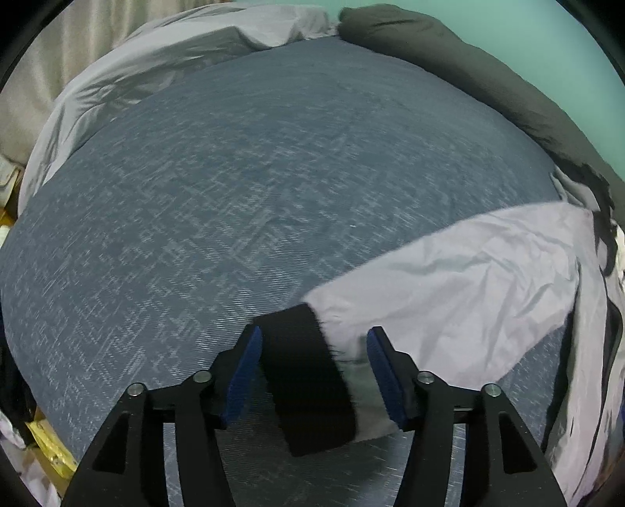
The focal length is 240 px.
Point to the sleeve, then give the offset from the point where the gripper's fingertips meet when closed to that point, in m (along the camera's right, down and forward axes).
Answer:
(461, 289), offset (0.121, -0.018, 0.038)

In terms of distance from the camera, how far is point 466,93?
0.505m

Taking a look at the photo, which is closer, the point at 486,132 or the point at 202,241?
the point at 202,241

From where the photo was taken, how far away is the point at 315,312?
0.153 meters

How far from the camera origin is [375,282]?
166 mm

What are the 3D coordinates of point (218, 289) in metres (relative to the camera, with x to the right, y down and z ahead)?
(-0.063, 0.015, 0.154)

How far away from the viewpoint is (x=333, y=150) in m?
0.244

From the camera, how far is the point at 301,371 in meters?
0.126

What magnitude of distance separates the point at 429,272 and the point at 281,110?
0.277 metres

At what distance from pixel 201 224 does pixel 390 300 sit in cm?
15.3

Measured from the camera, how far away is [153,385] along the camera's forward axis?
0.388ft

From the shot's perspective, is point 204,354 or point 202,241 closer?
point 204,354

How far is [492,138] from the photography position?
36.4 centimetres

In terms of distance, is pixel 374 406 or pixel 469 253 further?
pixel 469 253

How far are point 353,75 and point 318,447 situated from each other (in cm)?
61.1

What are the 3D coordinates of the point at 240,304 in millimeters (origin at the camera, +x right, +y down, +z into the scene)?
(-46, 24, 152)

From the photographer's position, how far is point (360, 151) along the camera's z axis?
25.0cm

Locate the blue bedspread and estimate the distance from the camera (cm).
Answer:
[234,195], 19.4 cm

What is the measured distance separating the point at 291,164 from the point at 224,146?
8.0cm
